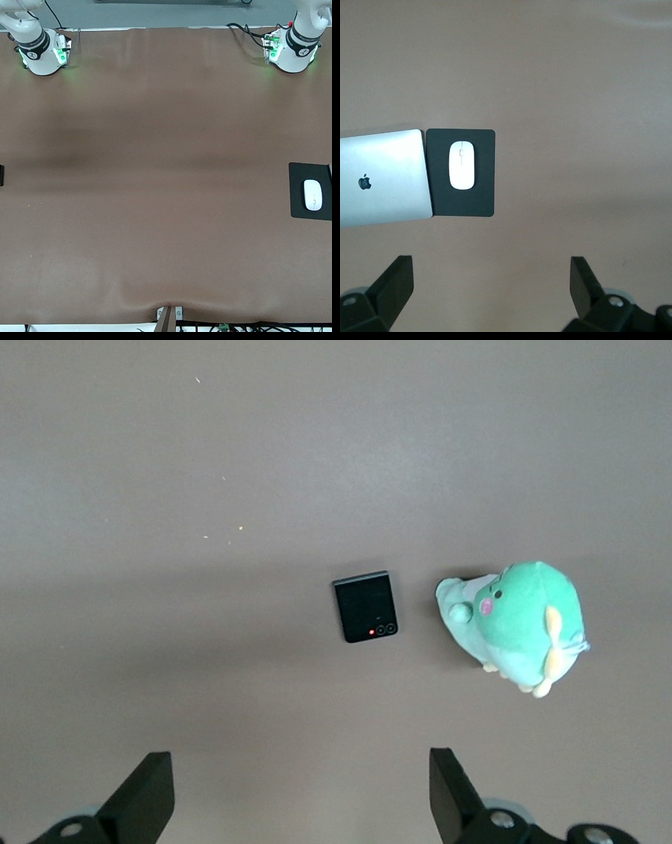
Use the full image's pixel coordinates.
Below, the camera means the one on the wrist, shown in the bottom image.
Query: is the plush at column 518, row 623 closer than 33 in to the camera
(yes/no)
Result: yes
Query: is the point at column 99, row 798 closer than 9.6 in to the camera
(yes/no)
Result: no
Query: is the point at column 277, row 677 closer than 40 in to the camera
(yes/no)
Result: yes
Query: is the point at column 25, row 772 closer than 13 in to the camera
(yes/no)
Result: no
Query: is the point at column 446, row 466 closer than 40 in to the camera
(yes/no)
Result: yes
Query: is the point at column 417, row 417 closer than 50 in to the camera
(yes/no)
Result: yes
